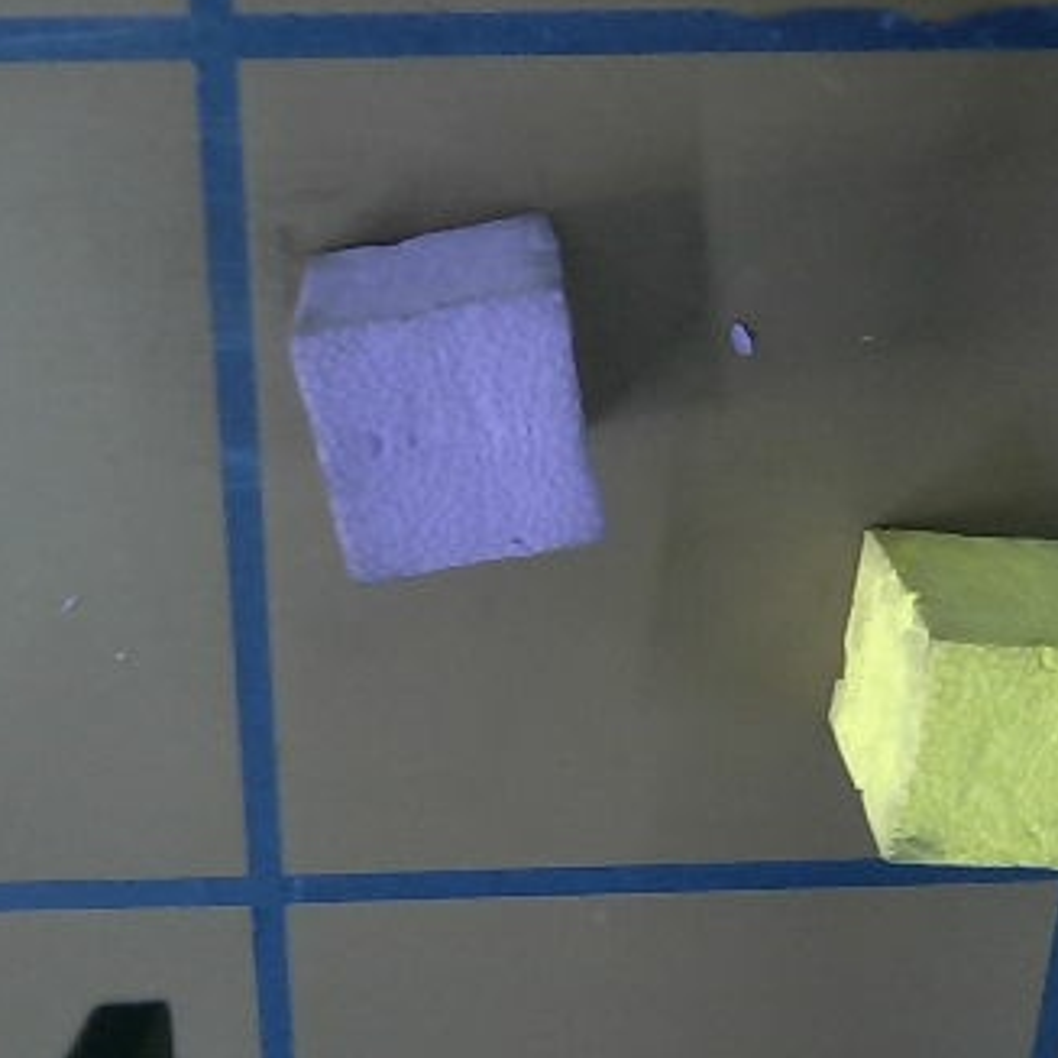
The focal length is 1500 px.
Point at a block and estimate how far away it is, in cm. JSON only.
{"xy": [1001, 690], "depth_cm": 32.7}
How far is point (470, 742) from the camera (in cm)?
40.8
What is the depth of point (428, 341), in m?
0.293
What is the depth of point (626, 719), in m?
0.406
